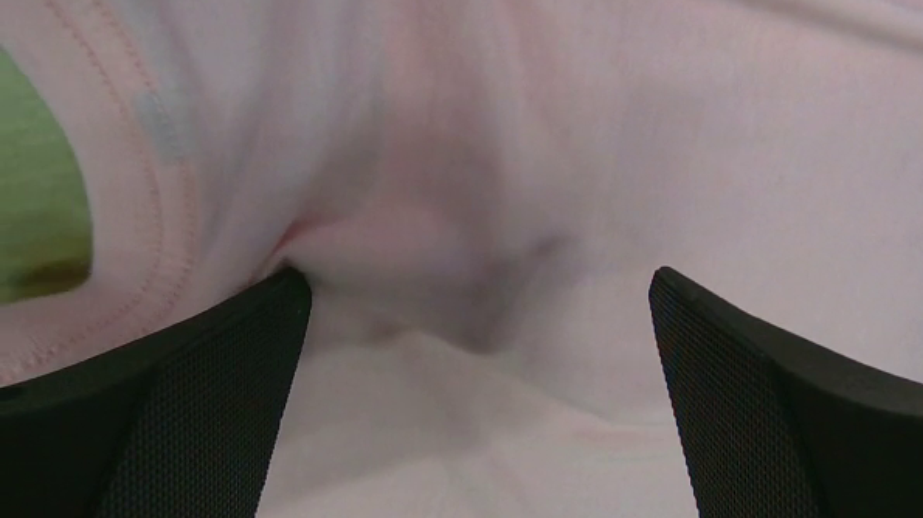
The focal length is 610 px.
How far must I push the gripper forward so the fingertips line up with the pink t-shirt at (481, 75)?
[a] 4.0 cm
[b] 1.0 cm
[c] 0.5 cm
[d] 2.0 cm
[a]

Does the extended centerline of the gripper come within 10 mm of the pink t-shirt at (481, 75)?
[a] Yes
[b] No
[b]

